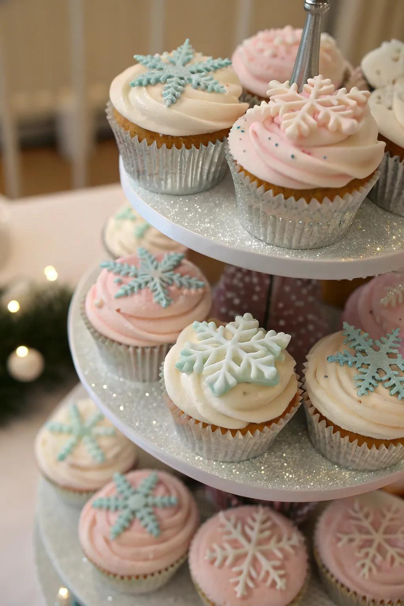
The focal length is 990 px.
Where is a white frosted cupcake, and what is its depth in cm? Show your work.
Pixel: (174, 119)
Endpoints: (163, 192), (186, 39)
Size in the image = sqrt((186 - 163)^2 + (192 - 39)^2) = 155 px
Real size: about 7.6 cm
Distance from the camera = focal length * real size / size in the image = 990 * 7.6 / 155 = 48.5 cm
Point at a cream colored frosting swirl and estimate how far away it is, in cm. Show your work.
Pixel: (185, 108)
Endpoints: (111, 100), (247, 106)
Size in the image = sqrt((247 - 111)^2 + (106 - 100)^2) = 136 px
Real size: about 6.6 cm
Distance from the camera = focal length * real size / size in the image = 990 * 6.6 / 136 = 48.0 cm
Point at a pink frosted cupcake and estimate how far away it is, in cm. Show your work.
Pixel: (144, 310)
Endpoints: (104, 360), (183, 254)
Size in the image = sqrt((183 - 104)^2 + (360 - 254)^2) = 132 px
Real size: about 7.1 cm
Distance from the camera = focal length * real size / size in the image = 990 * 7.1 / 132 = 53.2 cm
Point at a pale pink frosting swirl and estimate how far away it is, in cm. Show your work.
Pixel: (303, 151)
Endpoints: (229, 144), (381, 158)
Size in the image = sqrt((381 - 229)^2 + (158 - 144)^2) = 153 px
Real size: about 6.8 cm
Distance from the camera = focal length * real size / size in the image = 990 * 6.8 / 153 = 44.0 cm
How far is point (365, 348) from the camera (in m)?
0.489
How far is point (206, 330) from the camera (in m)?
0.484
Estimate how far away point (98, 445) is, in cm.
61.8
